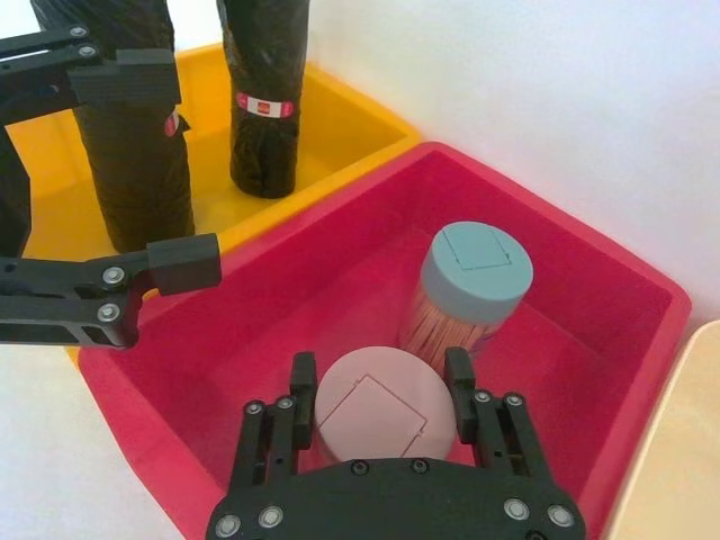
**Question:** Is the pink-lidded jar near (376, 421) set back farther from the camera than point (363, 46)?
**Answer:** no

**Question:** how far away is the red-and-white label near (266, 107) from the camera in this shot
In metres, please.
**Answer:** Around 0.267 m.

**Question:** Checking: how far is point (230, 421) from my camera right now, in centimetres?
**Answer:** Approximately 21.7 cm.

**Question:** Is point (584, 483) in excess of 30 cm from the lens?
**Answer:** no

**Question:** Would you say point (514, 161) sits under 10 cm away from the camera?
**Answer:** no

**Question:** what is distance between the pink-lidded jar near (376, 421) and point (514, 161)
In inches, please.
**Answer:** Somewhere around 8.0 in.

